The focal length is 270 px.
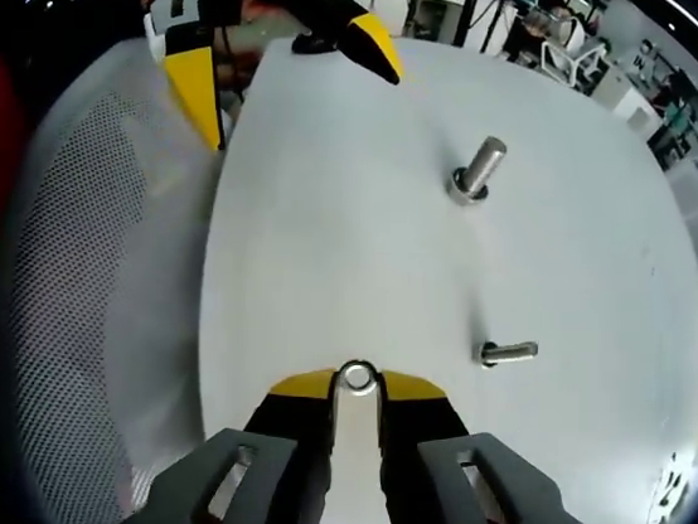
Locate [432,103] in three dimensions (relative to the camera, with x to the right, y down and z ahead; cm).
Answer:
(10.0, -18.8, 26.7)

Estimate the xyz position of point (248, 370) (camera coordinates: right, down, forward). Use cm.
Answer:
(-6.7, 7.3, 16.0)

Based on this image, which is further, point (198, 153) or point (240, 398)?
point (198, 153)

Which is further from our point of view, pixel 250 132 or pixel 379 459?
pixel 250 132

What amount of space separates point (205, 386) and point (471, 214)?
0.249 m

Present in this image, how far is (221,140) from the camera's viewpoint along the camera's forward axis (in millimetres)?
90

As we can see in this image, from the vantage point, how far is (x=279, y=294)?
18.0 cm

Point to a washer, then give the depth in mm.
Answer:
(358,377), 129 mm

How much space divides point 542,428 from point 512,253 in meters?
0.158

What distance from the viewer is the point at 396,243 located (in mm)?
197

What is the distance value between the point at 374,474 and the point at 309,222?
0.626 ft

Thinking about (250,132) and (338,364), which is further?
(250,132)

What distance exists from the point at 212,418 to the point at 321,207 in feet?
0.593

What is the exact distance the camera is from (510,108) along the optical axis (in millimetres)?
284

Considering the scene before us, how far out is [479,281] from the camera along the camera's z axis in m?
0.189

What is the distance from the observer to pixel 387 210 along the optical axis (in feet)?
0.681

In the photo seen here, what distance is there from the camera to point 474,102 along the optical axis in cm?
27.7

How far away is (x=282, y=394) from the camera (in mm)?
80
